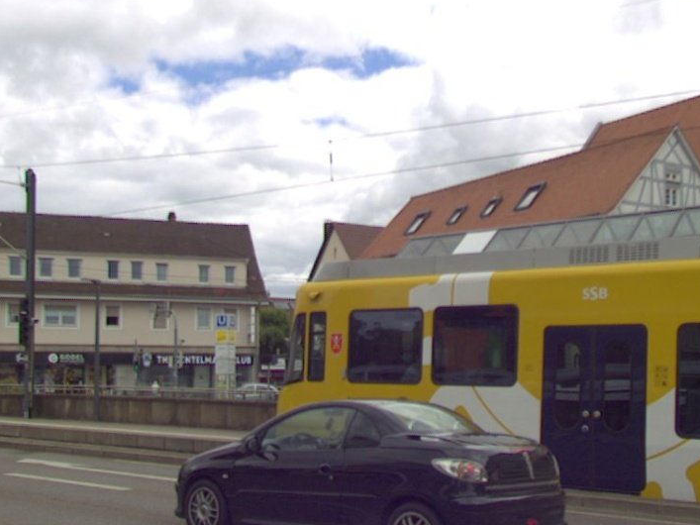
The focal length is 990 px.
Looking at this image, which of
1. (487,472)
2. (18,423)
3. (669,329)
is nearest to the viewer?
(487,472)

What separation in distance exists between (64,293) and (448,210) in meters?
25.9

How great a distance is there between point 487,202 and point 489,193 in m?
1.22

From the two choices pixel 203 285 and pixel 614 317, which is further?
pixel 203 285

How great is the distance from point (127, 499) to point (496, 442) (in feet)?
21.5

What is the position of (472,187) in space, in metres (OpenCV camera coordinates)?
(6.24, -3.61, 50.58)

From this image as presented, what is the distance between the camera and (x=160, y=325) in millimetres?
64227

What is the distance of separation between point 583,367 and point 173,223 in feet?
198

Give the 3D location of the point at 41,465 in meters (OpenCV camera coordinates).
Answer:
(-5.56, 3.54, 17.55)

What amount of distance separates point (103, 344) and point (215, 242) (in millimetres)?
11568

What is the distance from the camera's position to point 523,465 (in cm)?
691

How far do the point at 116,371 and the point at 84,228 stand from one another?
10858 mm

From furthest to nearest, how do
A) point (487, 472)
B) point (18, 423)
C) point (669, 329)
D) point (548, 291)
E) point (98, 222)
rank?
1. point (98, 222)
2. point (18, 423)
3. point (548, 291)
4. point (669, 329)
5. point (487, 472)

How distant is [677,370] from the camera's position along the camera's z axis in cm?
1288

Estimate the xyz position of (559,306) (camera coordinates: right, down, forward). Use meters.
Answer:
(2.98, 0.62, 13.97)

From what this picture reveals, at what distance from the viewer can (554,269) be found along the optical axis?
14150mm

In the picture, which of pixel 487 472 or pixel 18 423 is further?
pixel 18 423

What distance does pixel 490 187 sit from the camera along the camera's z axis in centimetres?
4922

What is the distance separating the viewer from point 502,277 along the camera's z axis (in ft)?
48.0

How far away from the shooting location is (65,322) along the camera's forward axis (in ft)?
205

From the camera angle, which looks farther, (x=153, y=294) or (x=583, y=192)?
(x=153, y=294)

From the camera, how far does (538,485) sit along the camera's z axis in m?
6.79

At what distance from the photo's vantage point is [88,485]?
1389 centimetres
